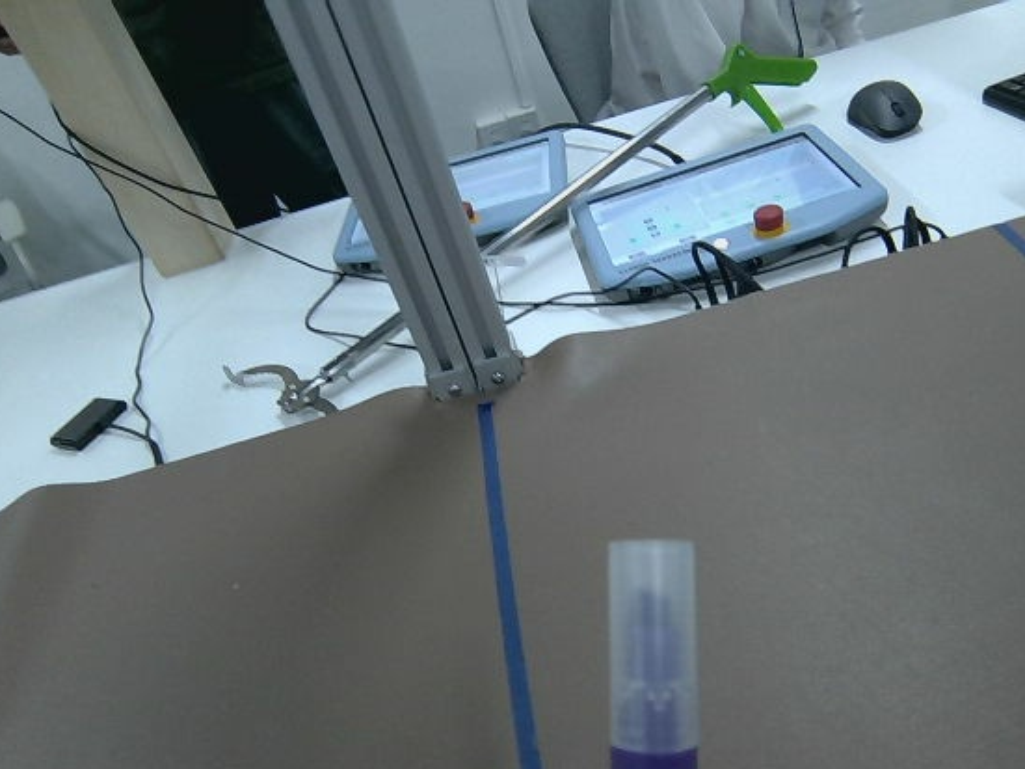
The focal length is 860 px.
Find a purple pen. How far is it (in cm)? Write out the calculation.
Location: (650, 572)
Opposite edges: (612, 717), (695, 716)
Size in the image = sqrt((695 - 612)**2 + (717 - 716)**2) = 83 px
Real size ~ 1.4 cm
Distance = focal length * real size / size in the image = 860 * 1.4 / 83 = 14.5 cm
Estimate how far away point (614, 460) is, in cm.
54.7
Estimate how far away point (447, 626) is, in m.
0.476
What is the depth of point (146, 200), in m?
1.125
